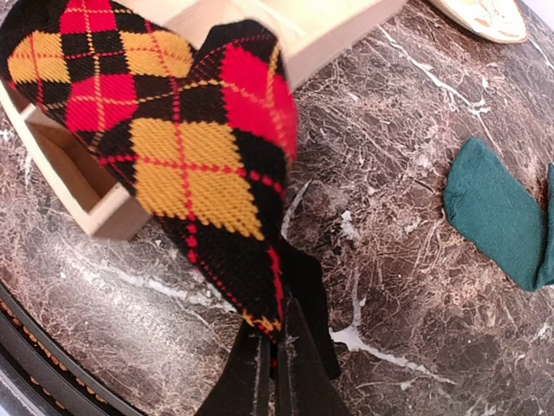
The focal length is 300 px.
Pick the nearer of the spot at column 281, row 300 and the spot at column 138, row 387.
spot at column 281, row 300

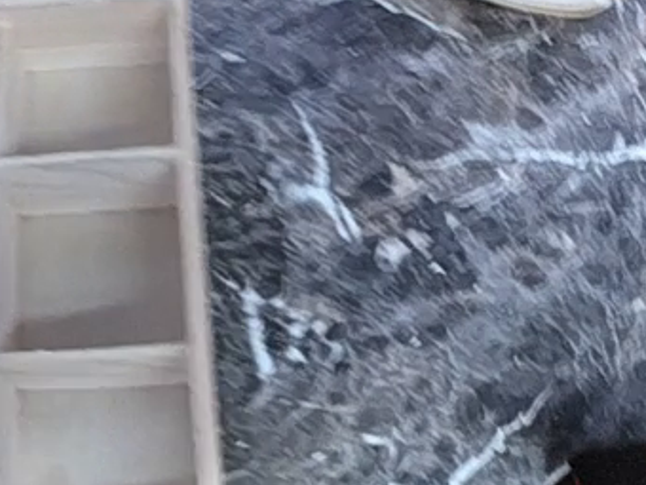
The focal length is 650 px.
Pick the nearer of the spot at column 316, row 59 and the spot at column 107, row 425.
spot at column 107, row 425

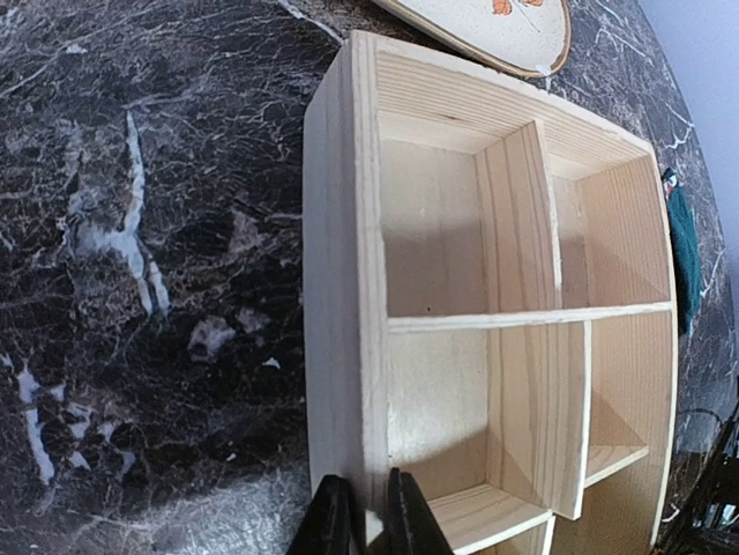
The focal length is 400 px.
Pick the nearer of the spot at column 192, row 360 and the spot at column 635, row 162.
spot at column 192, row 360

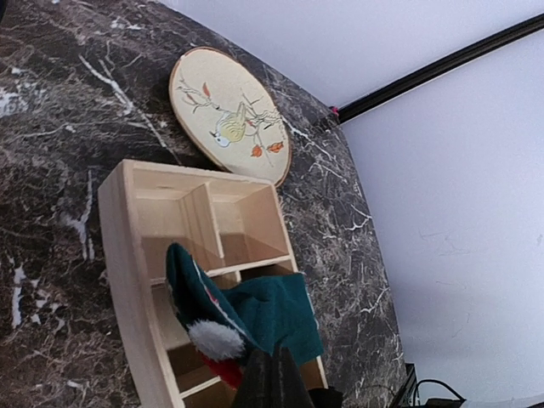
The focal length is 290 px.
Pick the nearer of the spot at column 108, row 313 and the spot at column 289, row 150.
spot at column 108, row 313

